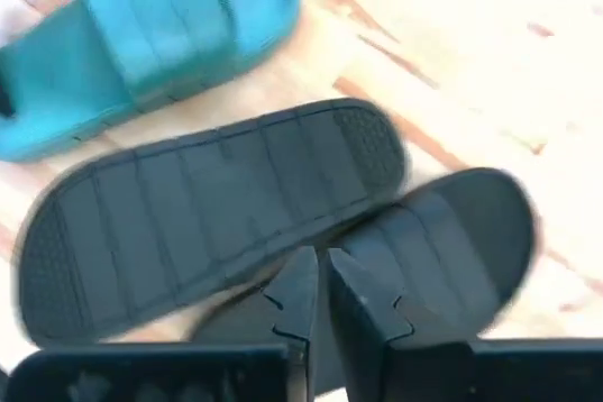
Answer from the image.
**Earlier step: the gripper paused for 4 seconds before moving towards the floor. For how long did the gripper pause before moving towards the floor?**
The gripper paused for 4 seconds.

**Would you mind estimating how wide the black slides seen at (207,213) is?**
9.3 cm

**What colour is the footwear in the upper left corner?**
Teal blue

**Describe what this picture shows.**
A gripper is positioned over a pair of black slide sandals, one of them turned sole up, on a pale wood-look floor with teal footwear at the upper left.

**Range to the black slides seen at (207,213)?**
21.1 cm

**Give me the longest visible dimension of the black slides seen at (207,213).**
24.4 cm

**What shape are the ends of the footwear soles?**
The ends of the soles are rounded.

